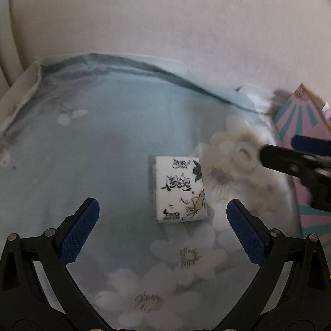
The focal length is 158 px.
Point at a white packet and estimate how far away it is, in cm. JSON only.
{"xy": [179, 189], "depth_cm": 14.2}
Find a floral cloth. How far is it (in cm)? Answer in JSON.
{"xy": [62, 157], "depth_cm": 13.4}
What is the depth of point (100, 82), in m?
0.196
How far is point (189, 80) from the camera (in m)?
0.229
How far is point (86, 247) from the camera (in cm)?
10.4
